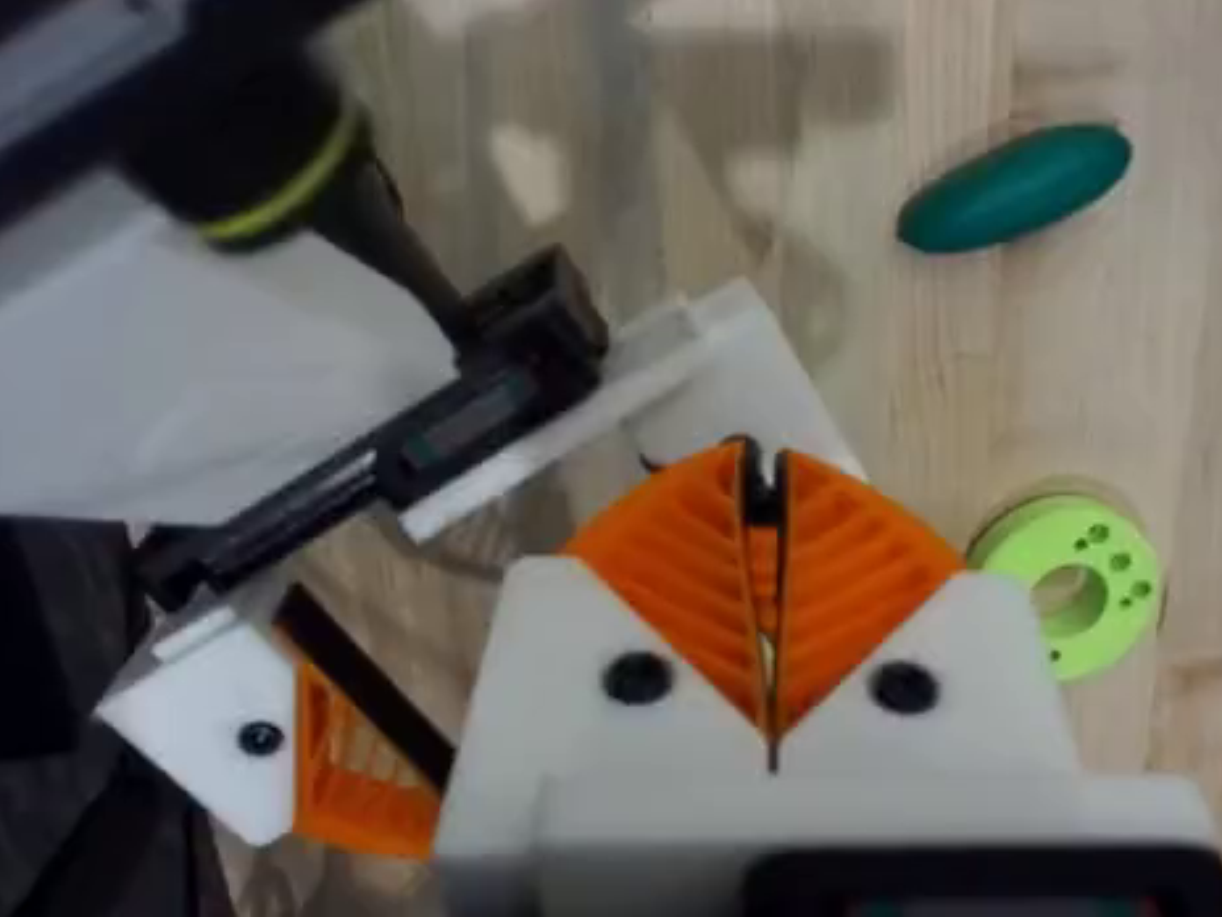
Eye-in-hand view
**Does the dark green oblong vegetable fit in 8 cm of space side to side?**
yep

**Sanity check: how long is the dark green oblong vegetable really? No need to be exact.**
9 cm

